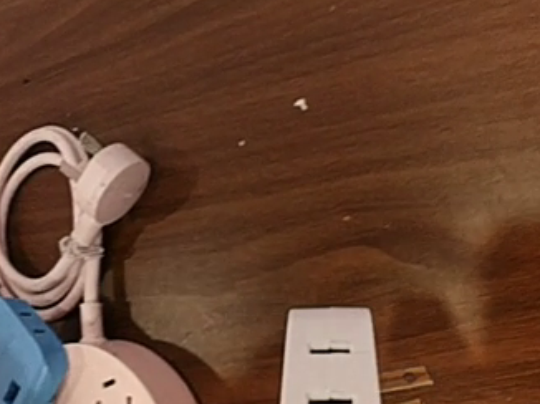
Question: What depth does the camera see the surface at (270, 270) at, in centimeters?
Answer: 23.5

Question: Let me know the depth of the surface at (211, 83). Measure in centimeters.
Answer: 26.4

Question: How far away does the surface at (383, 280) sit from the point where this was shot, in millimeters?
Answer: 213

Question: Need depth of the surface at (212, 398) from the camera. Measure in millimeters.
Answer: 238

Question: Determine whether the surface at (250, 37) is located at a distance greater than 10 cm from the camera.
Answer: yes

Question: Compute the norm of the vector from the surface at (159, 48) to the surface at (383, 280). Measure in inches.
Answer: 6.5

